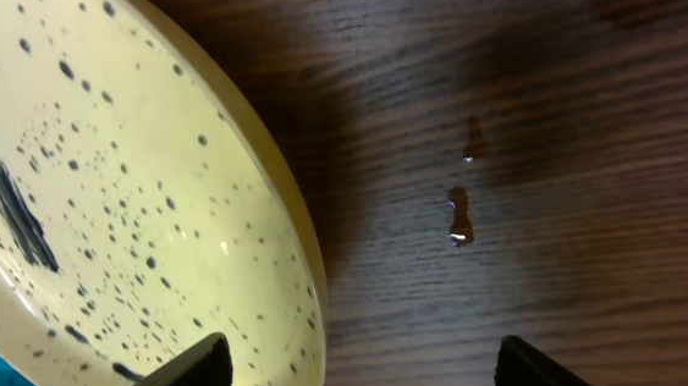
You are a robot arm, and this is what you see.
Give the fingertip-relative position of the top plate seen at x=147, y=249, gripper frame. [m] Round it. Answer: left 0.08m, then up 0.00m, then forward 0.05m
